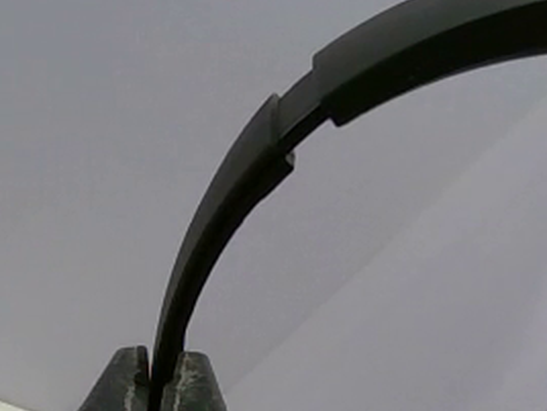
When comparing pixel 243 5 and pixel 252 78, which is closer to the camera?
pixel 243 5

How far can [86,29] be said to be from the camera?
27.43 inches

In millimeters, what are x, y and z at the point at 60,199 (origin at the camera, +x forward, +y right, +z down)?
(781, -211, -6)

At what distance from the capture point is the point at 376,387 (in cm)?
97.2

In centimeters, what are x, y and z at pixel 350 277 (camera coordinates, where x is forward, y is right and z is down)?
(105.1, 9.8, 9.4)

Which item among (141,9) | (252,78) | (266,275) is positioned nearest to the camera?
(141,9)

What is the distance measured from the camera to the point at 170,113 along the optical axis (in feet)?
2.571

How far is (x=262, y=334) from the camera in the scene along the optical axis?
1040mm

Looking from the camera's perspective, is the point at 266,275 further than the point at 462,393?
Yes

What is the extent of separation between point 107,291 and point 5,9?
0.342 metres

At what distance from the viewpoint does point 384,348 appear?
39.05 inches

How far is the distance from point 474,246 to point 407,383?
0.602 feet

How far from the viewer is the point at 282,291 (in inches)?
39.69

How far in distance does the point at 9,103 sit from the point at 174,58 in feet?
0.515

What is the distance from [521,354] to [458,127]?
0.270 m

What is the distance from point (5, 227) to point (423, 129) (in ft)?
1.578

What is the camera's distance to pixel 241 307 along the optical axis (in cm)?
99.3

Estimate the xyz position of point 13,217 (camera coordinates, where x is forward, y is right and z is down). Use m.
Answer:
(0.768, -0.255, 0.012)

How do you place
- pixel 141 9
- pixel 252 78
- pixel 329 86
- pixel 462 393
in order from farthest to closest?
pixel 462 393, pixel 252 78, pixel 141 9, pixel 329 86

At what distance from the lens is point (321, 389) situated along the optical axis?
101.1 cm

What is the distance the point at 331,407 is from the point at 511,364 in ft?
0.735

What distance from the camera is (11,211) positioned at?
0.762 meters

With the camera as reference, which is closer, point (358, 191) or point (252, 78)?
point (252, 78)
